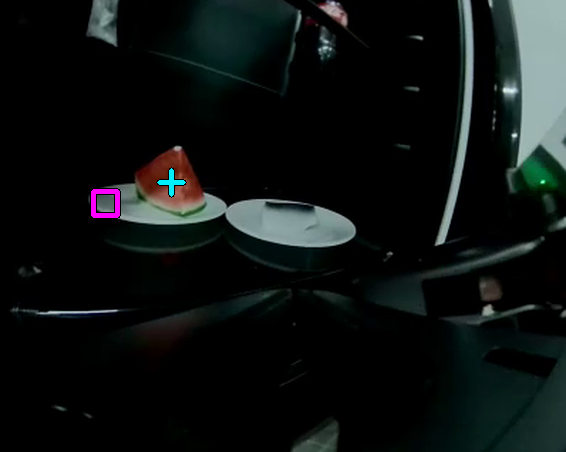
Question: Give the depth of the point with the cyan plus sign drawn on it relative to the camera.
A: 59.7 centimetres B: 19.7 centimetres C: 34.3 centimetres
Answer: B

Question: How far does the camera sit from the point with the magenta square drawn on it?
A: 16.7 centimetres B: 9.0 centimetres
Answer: A

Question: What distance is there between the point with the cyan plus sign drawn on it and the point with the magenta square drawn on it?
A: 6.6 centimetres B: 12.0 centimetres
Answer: A

